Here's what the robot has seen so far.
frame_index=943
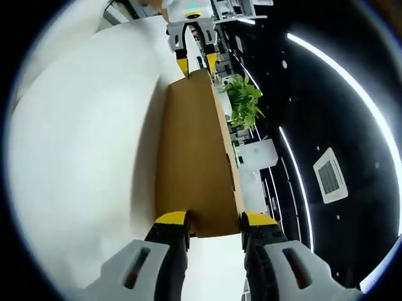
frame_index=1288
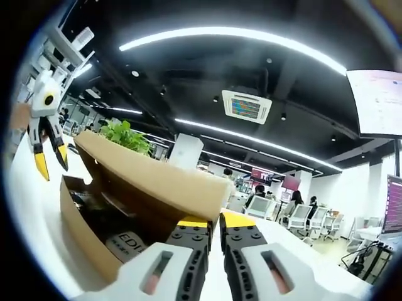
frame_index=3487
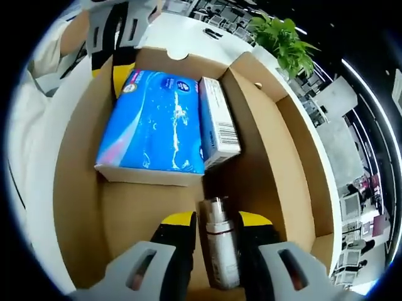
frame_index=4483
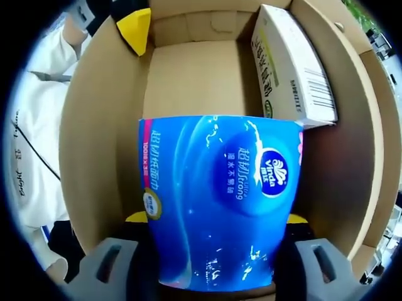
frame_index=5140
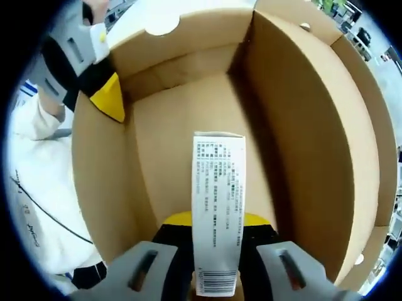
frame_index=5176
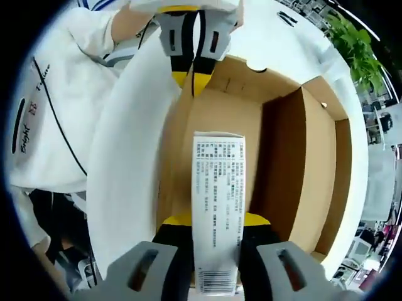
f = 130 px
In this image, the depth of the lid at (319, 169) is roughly 15 centimetres.
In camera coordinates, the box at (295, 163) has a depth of 15 centimetres.
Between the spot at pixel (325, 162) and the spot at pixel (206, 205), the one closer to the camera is the spot at pixel (206, 205).
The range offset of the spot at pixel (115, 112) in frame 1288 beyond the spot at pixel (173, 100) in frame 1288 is 109 centimetres.
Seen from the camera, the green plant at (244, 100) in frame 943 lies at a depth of 75 centimetres.
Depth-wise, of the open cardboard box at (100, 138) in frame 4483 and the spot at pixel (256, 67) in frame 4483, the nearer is the open cardboard box at (100, 138) in frame 4483.
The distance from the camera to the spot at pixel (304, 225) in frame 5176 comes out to 13 centimetres.
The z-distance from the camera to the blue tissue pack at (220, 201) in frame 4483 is 6 centimetres.
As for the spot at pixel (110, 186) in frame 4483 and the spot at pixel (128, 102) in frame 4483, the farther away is the spot at pixel (128, 102) in frame 4483.
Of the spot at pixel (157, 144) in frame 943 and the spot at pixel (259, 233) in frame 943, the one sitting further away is the spot at pixel (157, 144) in frame 943.
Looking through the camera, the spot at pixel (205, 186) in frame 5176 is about 7 centimetres away.
